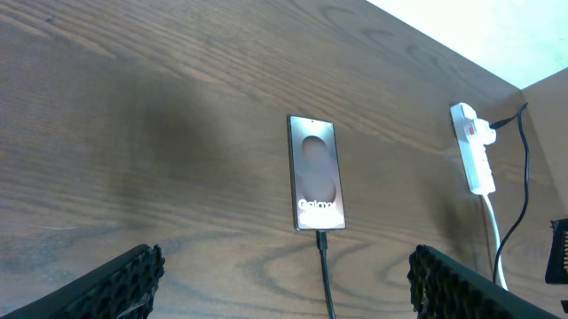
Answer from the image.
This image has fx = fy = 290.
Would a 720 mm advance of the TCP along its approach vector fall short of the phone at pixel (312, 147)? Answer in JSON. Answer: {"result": false}
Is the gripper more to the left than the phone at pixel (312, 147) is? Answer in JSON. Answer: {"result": true}
